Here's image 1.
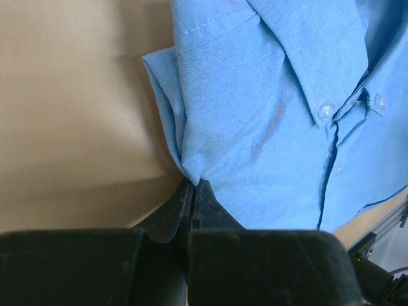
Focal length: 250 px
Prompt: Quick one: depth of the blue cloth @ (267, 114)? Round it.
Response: Approx. 14 cm.

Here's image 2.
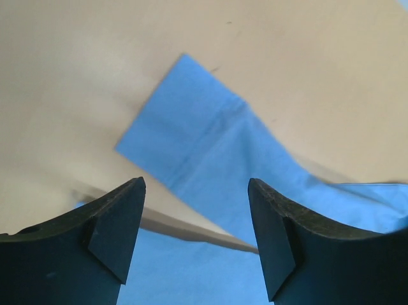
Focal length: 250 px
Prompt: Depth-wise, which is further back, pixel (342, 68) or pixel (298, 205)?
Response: Pixel (342, 68).

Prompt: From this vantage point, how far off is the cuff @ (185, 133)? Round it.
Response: Approx. 22 cm.

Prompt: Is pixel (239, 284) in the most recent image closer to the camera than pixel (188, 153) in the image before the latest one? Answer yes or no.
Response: No.

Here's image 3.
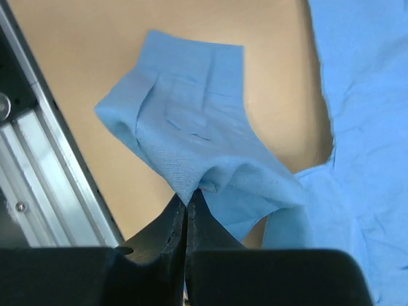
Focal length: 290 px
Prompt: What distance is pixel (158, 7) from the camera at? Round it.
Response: Approx. 27 cm.

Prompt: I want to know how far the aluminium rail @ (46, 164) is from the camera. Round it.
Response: Approx. 27 cm.

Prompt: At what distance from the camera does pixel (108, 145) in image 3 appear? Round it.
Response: Approx. 28 cm.

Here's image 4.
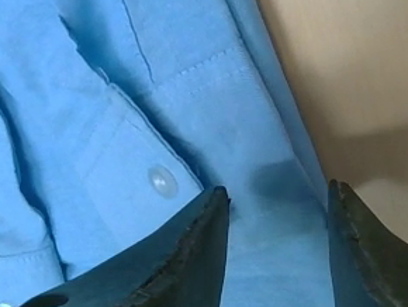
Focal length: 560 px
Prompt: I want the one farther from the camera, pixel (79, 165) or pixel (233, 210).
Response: Pixel (79, 165).

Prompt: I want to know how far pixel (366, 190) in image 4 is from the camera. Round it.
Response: Approx. 16 cm.

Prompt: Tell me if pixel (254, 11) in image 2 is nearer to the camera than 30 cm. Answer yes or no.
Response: Yes.

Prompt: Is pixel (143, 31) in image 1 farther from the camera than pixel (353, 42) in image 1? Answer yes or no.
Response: No.

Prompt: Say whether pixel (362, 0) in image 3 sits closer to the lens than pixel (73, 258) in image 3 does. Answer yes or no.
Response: No.

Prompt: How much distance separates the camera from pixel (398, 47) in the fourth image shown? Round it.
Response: Approx. 14 cm.

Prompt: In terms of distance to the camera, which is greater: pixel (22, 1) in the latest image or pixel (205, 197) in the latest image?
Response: Pixel (22, 1) in the latest image.

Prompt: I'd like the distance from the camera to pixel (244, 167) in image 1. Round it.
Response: Approx. 14 cm.

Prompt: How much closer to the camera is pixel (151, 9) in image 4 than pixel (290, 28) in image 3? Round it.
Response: 10 cm.

